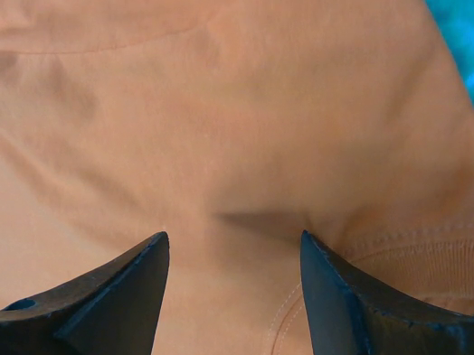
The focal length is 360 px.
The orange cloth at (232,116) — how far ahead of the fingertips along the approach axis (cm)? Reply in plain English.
3.8 cm along the approach axis.
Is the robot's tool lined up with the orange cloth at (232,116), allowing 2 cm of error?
no
